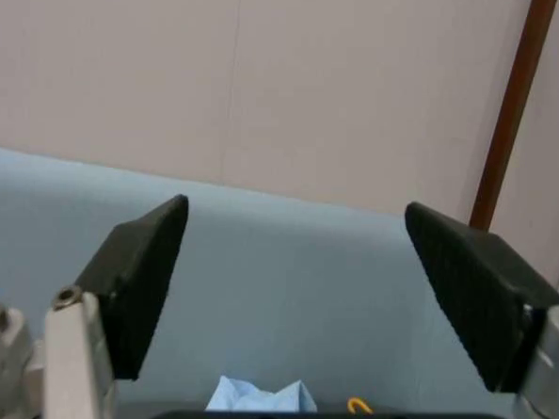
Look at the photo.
[request] is the surface at (322, 397) closer than 0.3 metres to the camera
[reply] No.
[request] The surface at (23, 286) — depth?
[reply] 0.590 metres.
[request] Please compute the straight-line distance between the surface at (322, 397) and the surface at (165, 374).
[reply] 0.403 metres.
